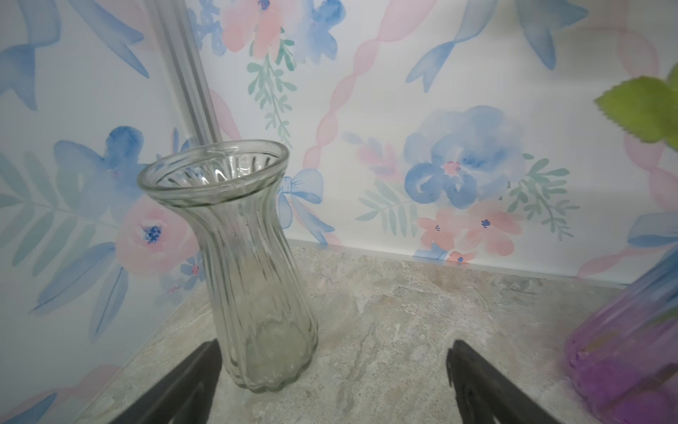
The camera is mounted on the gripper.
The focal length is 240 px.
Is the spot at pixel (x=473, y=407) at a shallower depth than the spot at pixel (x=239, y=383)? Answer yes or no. yes
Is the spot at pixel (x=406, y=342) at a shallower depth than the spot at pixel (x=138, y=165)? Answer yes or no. yes
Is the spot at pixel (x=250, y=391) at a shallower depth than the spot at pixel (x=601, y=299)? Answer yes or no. yes
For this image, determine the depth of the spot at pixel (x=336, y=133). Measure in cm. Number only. 36.1
